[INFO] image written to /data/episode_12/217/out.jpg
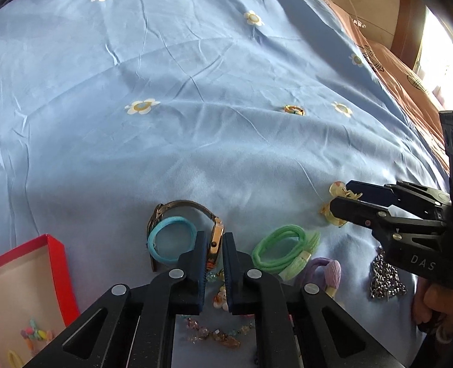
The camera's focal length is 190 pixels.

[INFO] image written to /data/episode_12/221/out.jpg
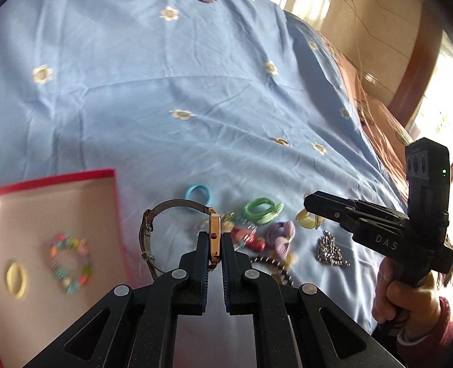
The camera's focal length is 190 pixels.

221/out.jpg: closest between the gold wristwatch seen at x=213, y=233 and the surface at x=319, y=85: the gold wristwatch seen at x=213, y=233
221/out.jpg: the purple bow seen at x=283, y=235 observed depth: 9 in
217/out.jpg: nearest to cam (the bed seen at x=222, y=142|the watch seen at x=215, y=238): the watch
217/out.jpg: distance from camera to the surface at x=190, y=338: 4 in
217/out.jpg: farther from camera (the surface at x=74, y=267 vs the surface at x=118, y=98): the surface at x=118, y=98
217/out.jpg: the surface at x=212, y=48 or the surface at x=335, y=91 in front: the surface at x=212, y=48
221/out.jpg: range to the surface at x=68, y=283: 5 in
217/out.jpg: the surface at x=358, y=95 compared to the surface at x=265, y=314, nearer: the surface at x=265, y=314
